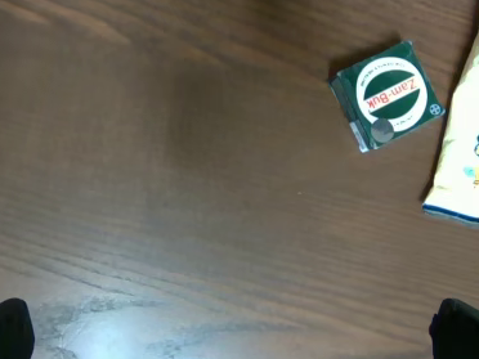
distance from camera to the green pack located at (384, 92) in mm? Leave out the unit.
304
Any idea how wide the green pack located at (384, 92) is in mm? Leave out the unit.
65
